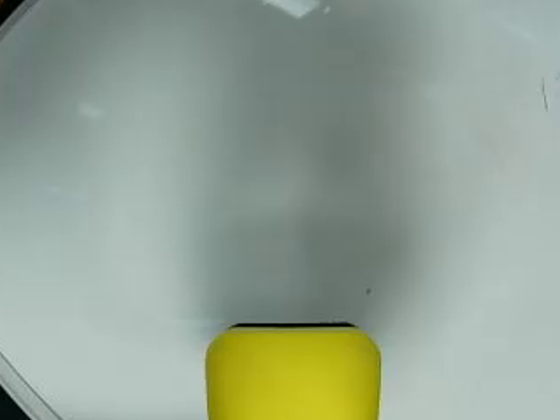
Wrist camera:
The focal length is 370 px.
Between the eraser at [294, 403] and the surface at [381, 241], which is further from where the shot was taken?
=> the surface at [381, 241]
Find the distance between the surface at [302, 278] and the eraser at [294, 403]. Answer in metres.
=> 0.079 m
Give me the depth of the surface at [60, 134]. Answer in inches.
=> 7.0 in
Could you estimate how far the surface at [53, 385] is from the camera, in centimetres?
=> 15.6 cm
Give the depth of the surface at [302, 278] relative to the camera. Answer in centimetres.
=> 16.5 cm
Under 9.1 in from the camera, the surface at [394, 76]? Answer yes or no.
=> yes
